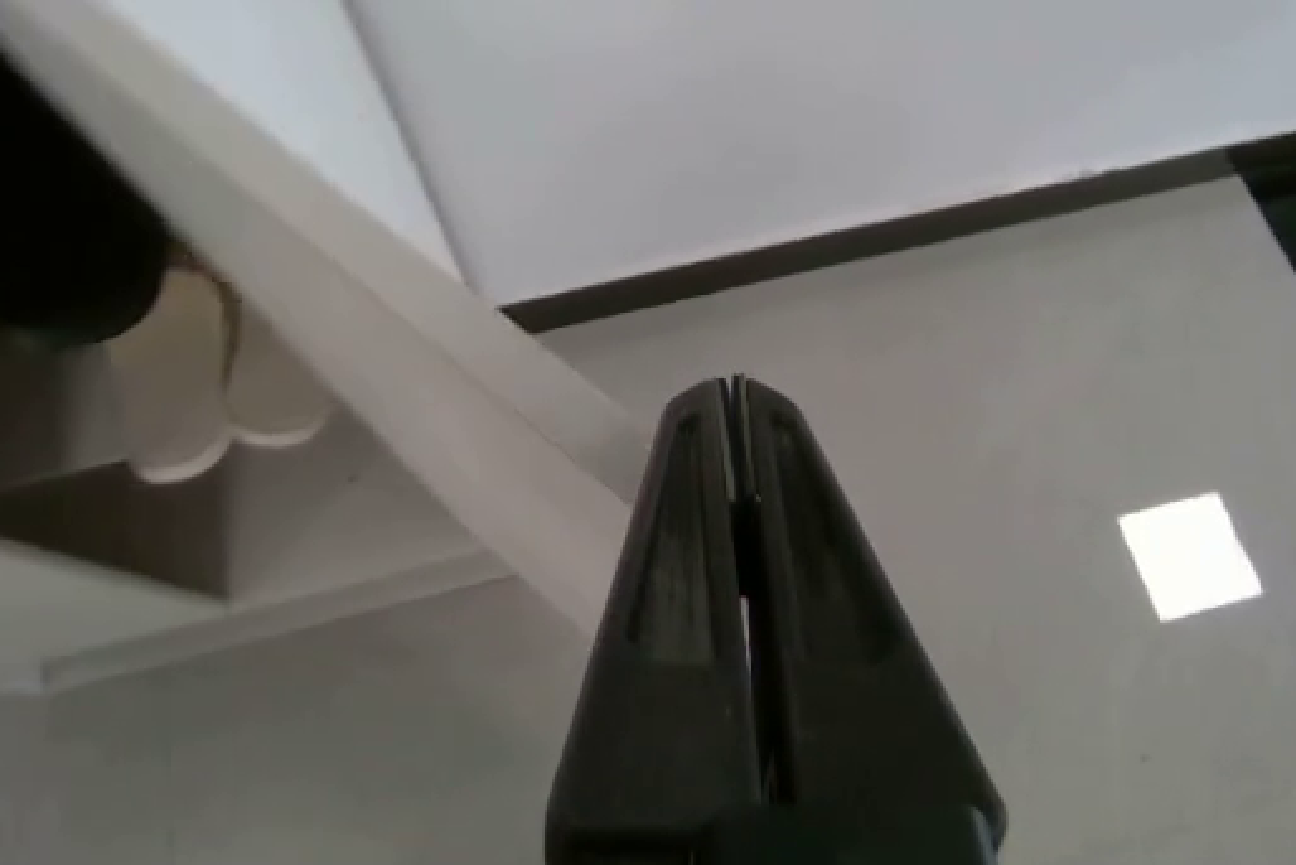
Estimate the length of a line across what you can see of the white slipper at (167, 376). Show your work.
Real size: about 7.9 cm
Endpoints: (115, 388), (224, 364)
Size in the image = sqrt((224 - 115)^2 + (388 - 364)^2) = 112 px
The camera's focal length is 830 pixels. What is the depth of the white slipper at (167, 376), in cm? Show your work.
Distance from the camera = focal length * real size / size in the image = 830 * 7.9 / 112 = 58.5 cm
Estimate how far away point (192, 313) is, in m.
0.596
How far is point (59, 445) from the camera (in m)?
0.599
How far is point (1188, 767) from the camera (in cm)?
90.7
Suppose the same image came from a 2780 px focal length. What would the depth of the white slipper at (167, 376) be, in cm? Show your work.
Distance from the camera = focal length * real size / size in the image = 2780 * 7.9 / 112 = 196.1 cm
